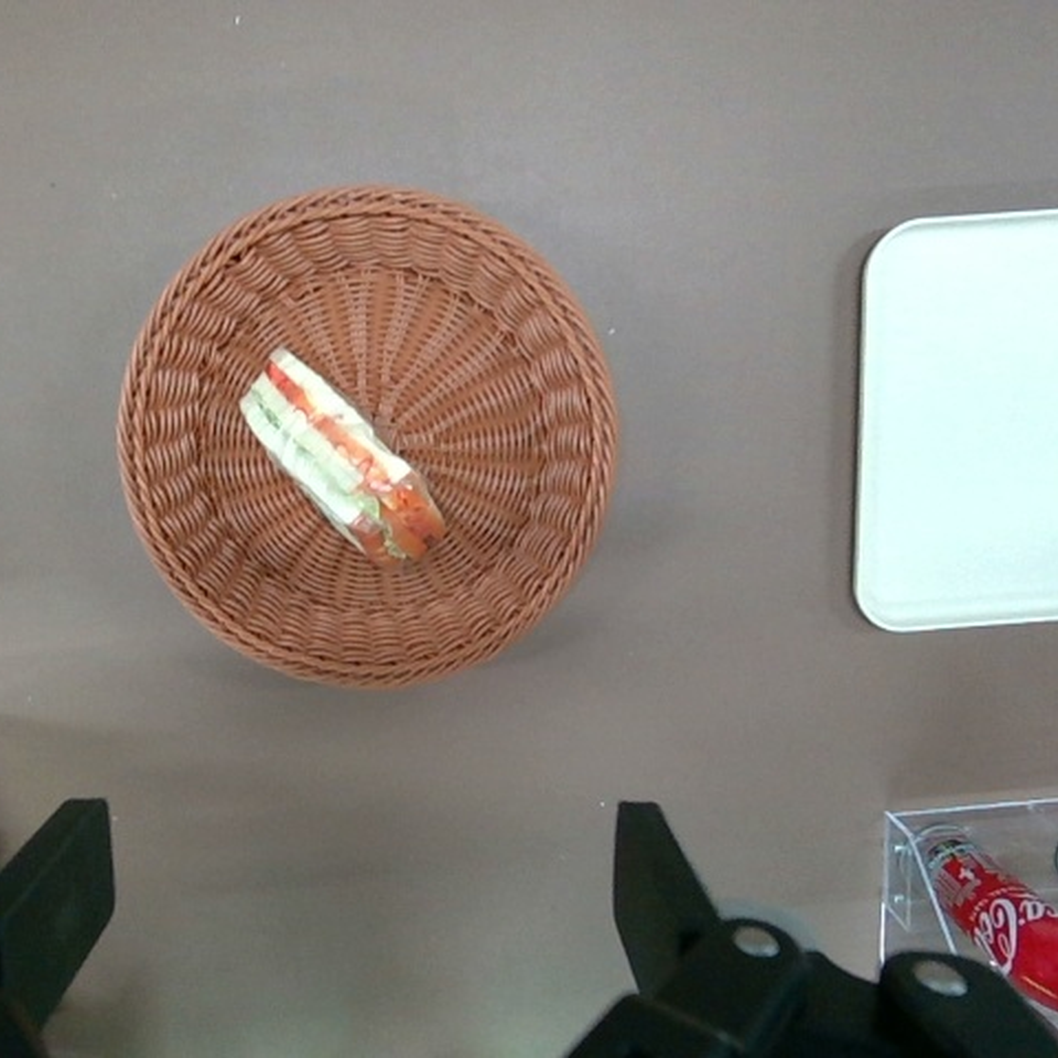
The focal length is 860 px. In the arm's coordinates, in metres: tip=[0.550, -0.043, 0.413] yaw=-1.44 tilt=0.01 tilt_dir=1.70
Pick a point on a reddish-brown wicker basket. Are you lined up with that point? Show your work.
Reddish-brown wicker basket: at (406, 296)
Where the gripper would land: (412, 544)
Gap right in the image ≈ -0.005 m
Gap up in the image ≈ 0.140 m
Image right, in the arm's axes = (cos(yaw), sin(yaw)) = (cos(-1.44), sin(-1.44)) = (0.130, -0.991)
Image up, in the arm's axes = (-sin(yaw), cos(yaw)) = (0.991, 0.130)
Move = gap right · image right + gap up · image up = -0.005 · (0.130, -0.991) + 0.140 · (0.991, 0.130) = (0.138, 0.023) m
Target = tip + move = (0.550, -0.043) + (0.138, 0.023) = (0.688, -0.020) m
Length of the move = √(0.138² + 0.023²) = 0.140 m
Lined up (within 0.02 m)? 0.140 ≥ 0.02, so no
